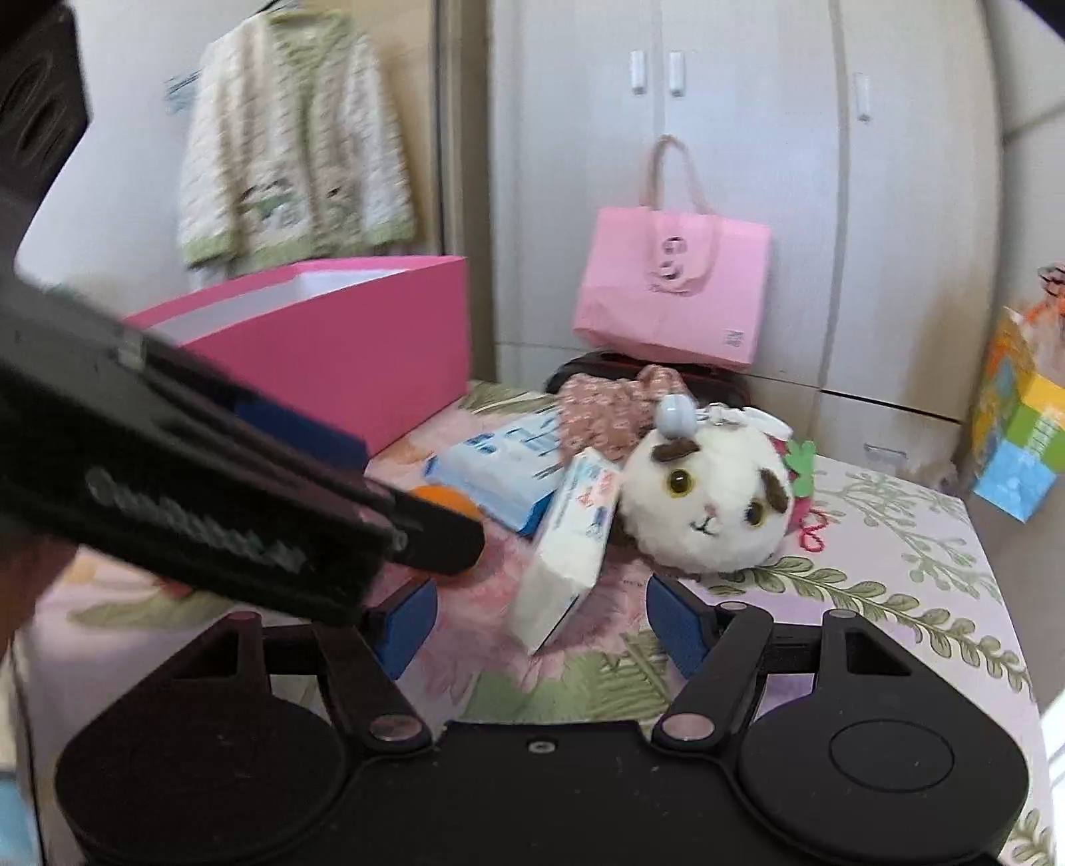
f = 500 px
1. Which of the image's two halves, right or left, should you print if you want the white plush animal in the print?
right
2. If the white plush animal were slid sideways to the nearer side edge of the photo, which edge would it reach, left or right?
right
